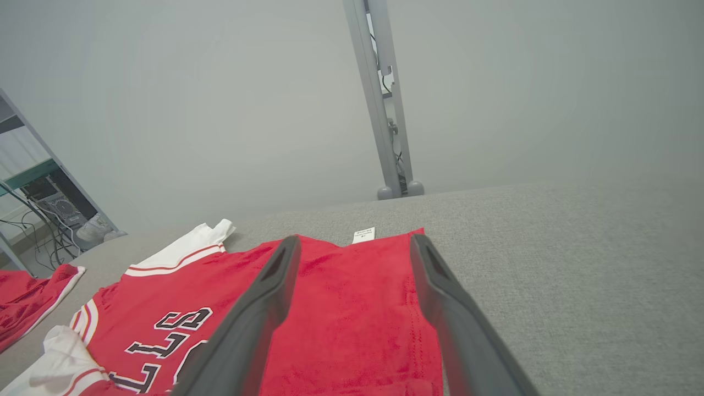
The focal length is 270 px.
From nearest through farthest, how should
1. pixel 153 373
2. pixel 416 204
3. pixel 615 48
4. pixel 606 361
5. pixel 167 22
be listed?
pixel 606 361 < pixel 153 373 < pixel 416 204 < pixel 615 48 < pixel 167 22

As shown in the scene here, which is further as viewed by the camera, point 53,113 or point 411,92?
point 53,113

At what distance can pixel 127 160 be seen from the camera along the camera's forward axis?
73.8 centimetres

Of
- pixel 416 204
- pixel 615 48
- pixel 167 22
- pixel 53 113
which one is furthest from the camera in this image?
pixel 53 113

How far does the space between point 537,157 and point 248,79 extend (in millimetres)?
626

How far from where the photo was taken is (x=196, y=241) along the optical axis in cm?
37.9

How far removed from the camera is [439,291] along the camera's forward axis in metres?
0.080

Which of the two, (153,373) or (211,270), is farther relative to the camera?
(211,270)

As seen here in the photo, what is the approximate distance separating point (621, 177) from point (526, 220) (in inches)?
5.58

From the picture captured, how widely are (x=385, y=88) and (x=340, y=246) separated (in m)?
0.388

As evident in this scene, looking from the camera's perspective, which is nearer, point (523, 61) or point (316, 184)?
point (523, 61)

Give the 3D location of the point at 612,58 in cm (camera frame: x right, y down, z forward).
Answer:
(43.6, -26.9, 43.0)

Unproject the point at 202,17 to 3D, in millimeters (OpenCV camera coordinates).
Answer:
(-298, -400, 524)

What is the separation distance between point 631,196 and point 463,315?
1.072 ft

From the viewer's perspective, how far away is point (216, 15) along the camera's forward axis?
0.518m

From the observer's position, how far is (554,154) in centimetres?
53.5

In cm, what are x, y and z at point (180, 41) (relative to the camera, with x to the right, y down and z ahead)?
(-36.1, -37.3, 55.3)

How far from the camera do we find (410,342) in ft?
0.588

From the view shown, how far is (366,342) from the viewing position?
0.192 meters

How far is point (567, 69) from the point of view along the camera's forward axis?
1.492ft

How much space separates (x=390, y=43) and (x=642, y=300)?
1.700 ft

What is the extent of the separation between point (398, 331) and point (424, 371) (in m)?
0.031

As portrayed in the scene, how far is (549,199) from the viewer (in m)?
0.296
